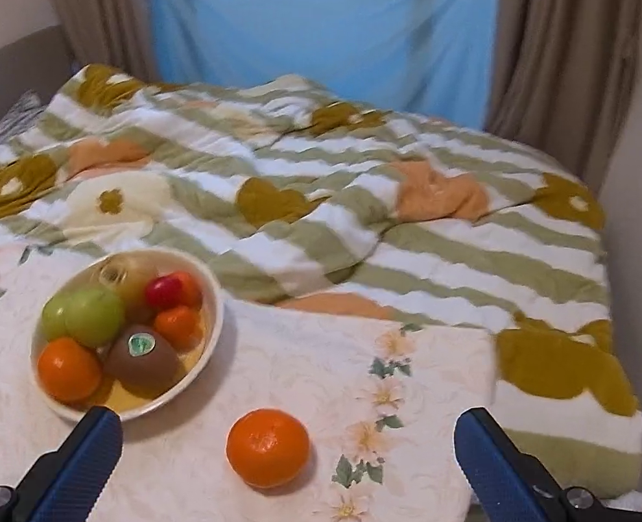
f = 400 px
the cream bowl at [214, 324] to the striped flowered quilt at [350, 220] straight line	427 mm
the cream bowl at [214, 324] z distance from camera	328 mm
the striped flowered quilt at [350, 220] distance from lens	710 mm
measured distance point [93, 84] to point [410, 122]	984 mm
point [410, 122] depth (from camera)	1103 mm
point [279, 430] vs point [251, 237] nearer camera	point [279, 430]
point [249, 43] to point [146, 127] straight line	711 mm
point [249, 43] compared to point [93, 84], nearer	point [93, 84]
